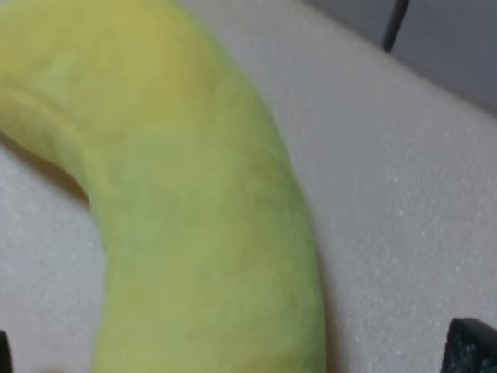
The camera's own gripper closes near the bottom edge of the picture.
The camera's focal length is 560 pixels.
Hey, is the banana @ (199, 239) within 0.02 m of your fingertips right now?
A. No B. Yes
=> A
